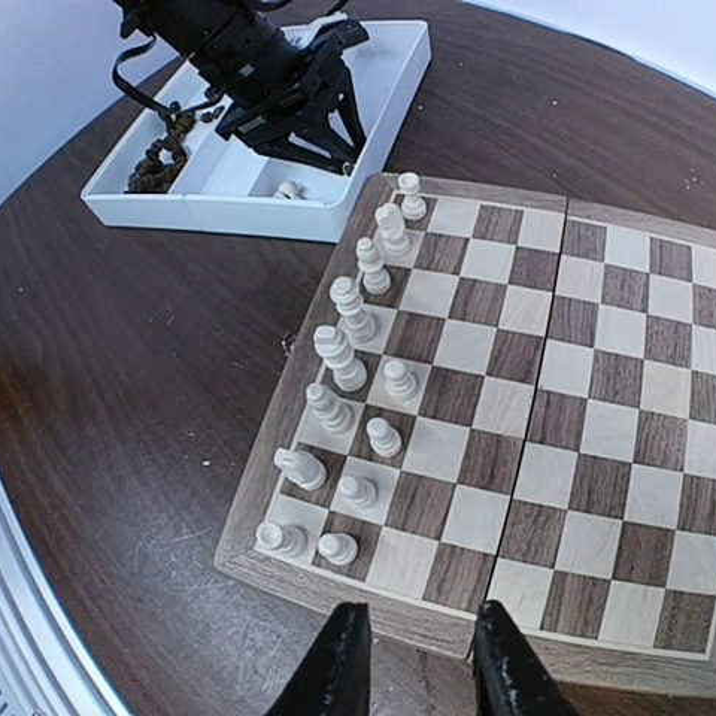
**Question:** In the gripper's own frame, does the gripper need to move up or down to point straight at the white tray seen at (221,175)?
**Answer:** The gripper should go up.

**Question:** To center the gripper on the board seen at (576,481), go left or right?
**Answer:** Going by the photo, right.

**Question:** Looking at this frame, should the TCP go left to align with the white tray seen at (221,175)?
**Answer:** yes

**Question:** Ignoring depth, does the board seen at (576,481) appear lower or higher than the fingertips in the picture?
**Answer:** The board seen at (576,481) is higher in the picture.

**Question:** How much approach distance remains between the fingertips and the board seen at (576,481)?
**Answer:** Approx. 13.3 cm.

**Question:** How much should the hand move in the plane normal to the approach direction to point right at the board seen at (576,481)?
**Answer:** It's 8.2 cm right and 6.8 cm down.

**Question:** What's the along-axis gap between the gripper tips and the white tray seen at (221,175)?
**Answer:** Close to 38.3 cm.

